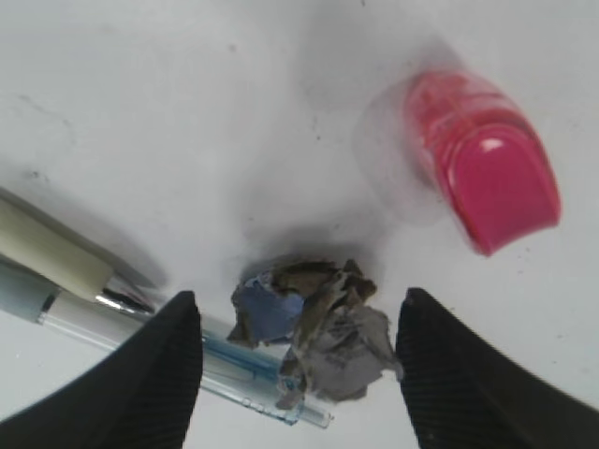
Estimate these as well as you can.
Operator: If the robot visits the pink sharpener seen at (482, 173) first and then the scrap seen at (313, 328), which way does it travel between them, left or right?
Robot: left
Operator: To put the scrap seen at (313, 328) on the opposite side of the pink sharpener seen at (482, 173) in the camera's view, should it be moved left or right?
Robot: right
